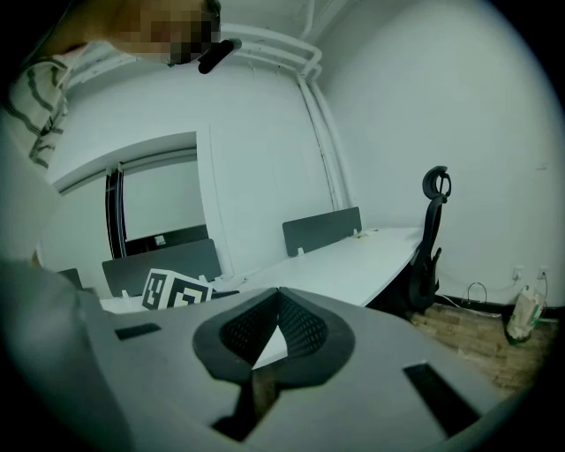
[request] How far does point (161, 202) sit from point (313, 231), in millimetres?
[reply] Somewhere around 1153 millimetres.
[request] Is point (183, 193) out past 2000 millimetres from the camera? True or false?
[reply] false
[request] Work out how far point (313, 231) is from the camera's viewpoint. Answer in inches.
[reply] Somewhere near 37.5 inches.
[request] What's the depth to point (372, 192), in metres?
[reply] Point (372, 192) sits about 1.112 metres away.
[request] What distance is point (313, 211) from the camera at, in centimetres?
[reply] Roughly 111.5 centimetres from the viewpoint.
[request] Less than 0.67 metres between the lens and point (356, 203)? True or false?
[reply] false
